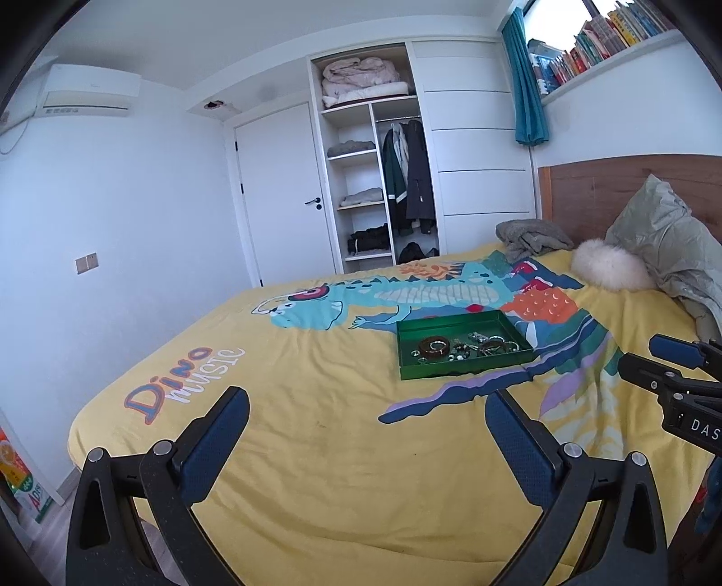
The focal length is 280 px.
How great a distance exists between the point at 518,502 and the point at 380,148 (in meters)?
2.01

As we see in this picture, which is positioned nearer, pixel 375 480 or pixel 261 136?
pixel 375 480

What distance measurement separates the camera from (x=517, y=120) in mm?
1233

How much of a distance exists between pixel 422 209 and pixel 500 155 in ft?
2.26

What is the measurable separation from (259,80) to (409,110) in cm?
125.3

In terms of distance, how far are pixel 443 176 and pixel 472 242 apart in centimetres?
49.2

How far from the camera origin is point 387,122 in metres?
1.81

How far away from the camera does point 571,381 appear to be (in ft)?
1.39

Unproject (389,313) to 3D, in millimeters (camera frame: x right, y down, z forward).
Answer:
(70, 21, 883)

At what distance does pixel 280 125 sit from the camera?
2127mm

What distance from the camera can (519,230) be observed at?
101.0cm

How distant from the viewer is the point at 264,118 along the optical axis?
2.11 meters

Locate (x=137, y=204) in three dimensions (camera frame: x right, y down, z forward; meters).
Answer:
(-1.586, -0.710, 1.333)

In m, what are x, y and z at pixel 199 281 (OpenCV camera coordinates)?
(-1.398, -0.216, 2.015)

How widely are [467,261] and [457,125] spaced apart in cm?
97.9

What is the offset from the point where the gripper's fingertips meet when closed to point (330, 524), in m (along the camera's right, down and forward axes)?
(-0.048, 0.252, 0.151)

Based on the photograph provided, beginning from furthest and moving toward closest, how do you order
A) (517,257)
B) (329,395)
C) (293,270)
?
(293,270) → (517,257) → (329,395)

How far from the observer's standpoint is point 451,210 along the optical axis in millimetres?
1718

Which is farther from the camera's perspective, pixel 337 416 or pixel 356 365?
pixel 356 365

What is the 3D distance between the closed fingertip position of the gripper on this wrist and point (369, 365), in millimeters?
510

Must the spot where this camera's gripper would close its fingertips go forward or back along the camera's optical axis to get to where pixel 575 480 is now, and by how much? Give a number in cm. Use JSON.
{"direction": "back", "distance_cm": 8.0}

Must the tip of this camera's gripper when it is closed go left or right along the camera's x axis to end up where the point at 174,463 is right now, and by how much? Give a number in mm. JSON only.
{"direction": "left", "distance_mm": 58}

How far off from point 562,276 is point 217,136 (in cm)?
300.6

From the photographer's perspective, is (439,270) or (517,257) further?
(439,270)

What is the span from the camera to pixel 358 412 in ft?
1.63

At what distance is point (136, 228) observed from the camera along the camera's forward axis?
1342 mm

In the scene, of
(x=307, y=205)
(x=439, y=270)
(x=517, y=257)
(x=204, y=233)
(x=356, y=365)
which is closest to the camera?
(x=356, y=365)
